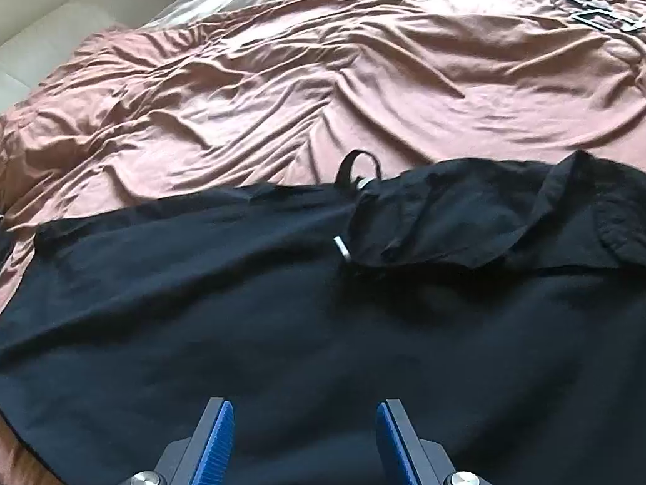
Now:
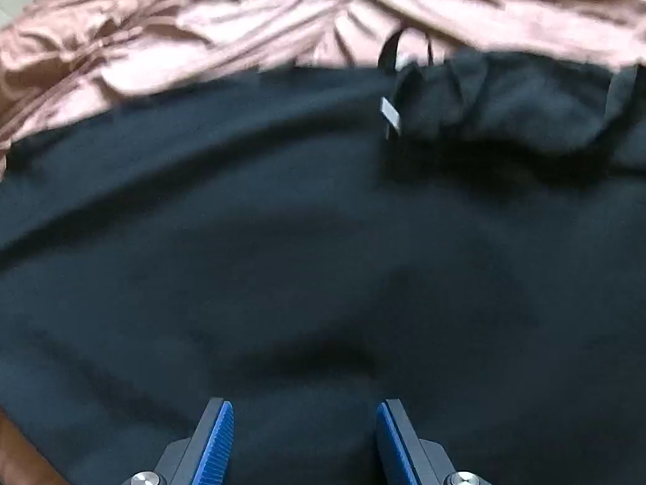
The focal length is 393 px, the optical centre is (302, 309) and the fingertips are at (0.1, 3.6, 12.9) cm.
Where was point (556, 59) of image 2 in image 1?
[498, 162]
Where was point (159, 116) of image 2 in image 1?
[166, 224]
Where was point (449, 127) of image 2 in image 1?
[390, 254]
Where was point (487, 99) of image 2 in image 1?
[425, 222]
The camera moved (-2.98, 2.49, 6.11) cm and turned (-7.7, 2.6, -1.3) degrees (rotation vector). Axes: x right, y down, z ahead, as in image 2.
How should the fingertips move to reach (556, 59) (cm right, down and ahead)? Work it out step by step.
Match in image 1: (498, 162)
Lens distortion: too large to triangulate
Depth by eye ≈ 16.8 cm
Right of the camera ≈ 15.9 cm
Down from the camera ≈ -15.6 cm
Offset = (right, down, depth) − fingertips = (15.9, -15.6, 16.8) − (0.1, 3.6, 12.9) = (15.8, -19.2, 3.9) cm
Between the fingers? no
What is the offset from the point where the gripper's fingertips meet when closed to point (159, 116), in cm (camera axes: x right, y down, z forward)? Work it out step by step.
Match in image 1: (166, 224)
Lens distortion: too large to triangulate
Depth by eye ≈ 25.5 cm
Right of the camera ≈ -10.8 cm
Down from the camera ≈ -14.5 cm
Offset = (right, down, depth) − fingertips = (-10.8, -14.5, 25.5) − (0.1, 3.6, 12.9) = (-10.9, -18.1, 12.6) cm
Between the fingers? no
